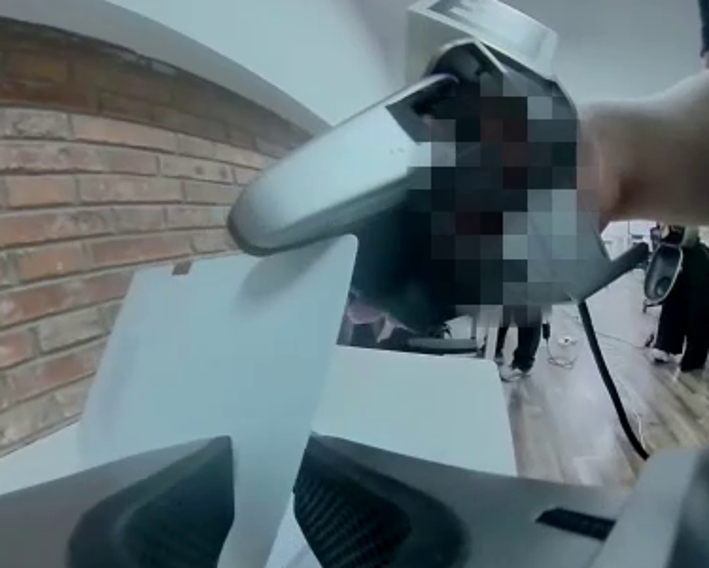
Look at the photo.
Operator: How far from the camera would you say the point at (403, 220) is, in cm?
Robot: Roughly 11.4 cm.
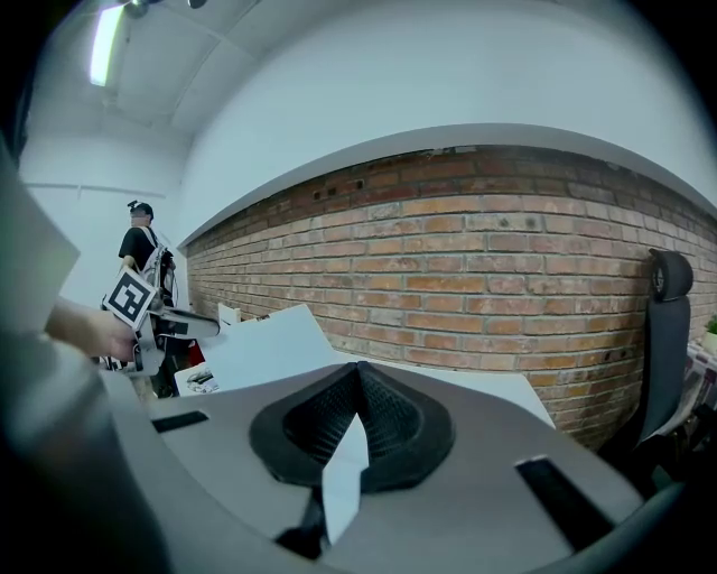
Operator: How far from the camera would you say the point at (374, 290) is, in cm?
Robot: Roughly 55.6 cm.
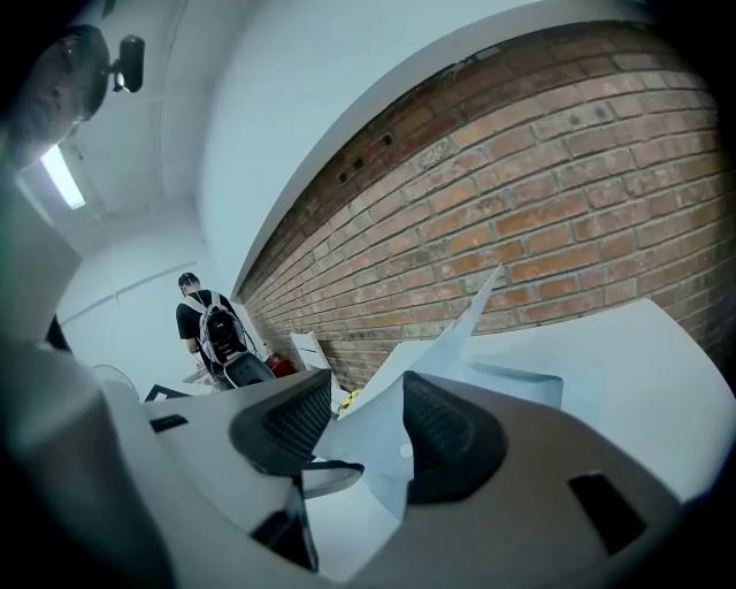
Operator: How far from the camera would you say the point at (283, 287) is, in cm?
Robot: Roughly 105.7 cm.
